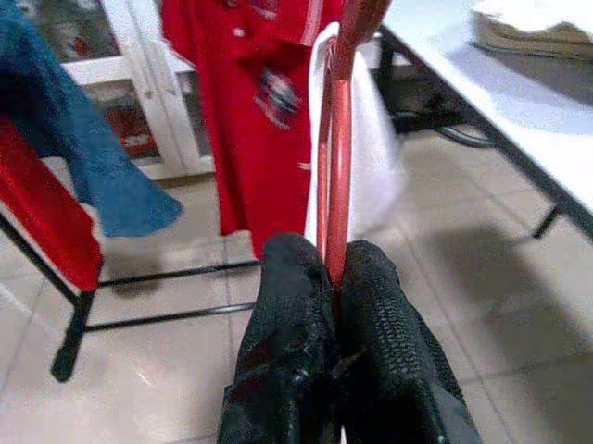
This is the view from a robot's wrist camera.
[request] What is the depth value of pixel (23, 348)?
1: 42.6 centimetres
2: 136.6 centimetres
3: 62.8 centimetres
4: 92.6 centimetres
[reply] 4
[request] Is the distance from the camera to pixel (119, 70) greater than the distance to pixel (235, 198)?
1: Yes
2: No
[reply] 1
[request] What's the distance from my viewpoint to pixel (461, 81)?
1: 34.5 centimetres
2: 20.9 centimetres
3: 12.7 centimetres
[reply] 1
[request] I need to know: is pixel (28, 418) over 60 centimetres from the camera?
1: Yes
2: No
[reply] 1
